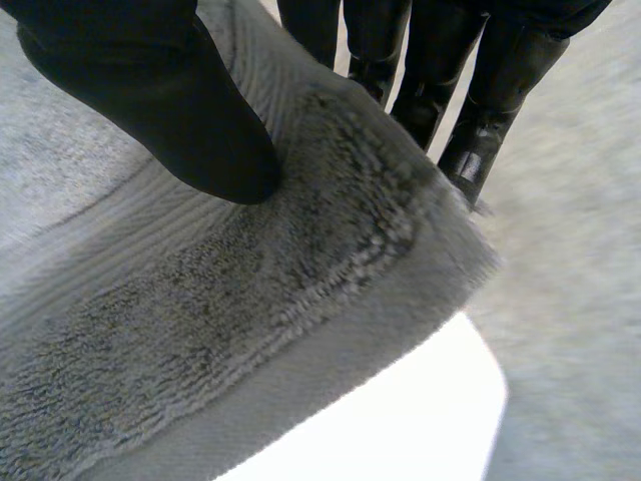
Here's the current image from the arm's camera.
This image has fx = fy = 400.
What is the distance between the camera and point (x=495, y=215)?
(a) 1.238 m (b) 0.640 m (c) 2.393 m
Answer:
b
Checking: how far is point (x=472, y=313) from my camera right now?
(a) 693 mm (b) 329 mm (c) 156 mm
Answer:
a
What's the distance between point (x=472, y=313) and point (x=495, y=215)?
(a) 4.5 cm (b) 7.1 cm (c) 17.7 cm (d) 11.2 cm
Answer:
c
